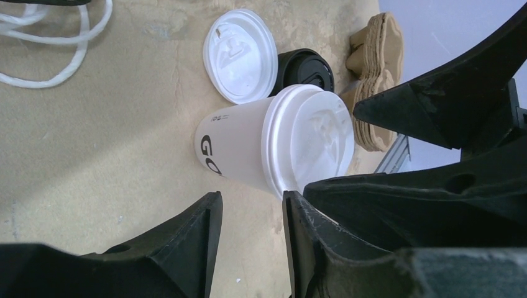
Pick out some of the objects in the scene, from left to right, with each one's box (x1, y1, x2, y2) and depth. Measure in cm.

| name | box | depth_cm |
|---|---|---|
| white paper cup | [195, 84, 354, 199] | 16.6 |
| white plastic lid | [203, 9, 278, 104] | 27.2 |
| white plastic lid | [262, 84, 354, 198] | 17.5 |
| black plastic lid | [270, 48, 334, 96] | 29.5 |

